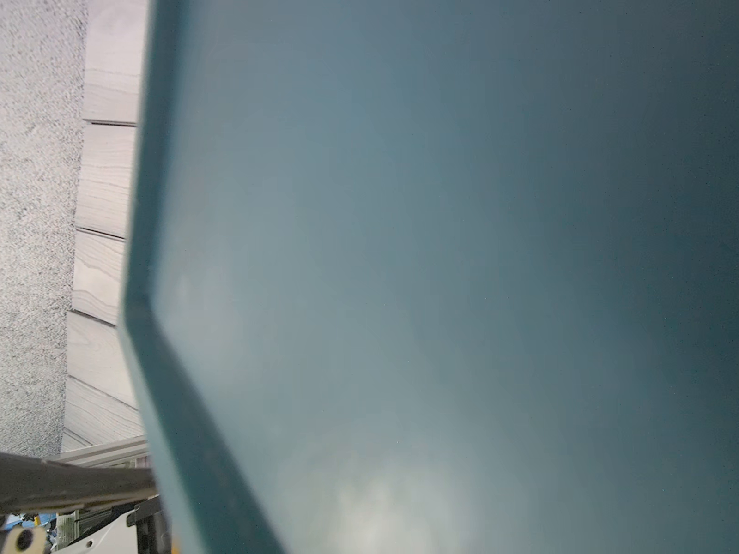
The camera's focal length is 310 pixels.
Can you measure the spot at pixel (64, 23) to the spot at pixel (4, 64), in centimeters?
6.9
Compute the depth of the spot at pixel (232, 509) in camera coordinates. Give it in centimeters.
4.3
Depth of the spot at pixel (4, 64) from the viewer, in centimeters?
29.0
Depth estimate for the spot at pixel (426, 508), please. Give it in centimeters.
3.5
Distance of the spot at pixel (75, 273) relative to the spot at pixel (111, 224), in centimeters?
8.5
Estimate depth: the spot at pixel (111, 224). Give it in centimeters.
40.6
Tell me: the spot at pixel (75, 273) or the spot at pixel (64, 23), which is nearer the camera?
spot at pixel (64, 23)
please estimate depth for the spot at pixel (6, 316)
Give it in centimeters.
37.6
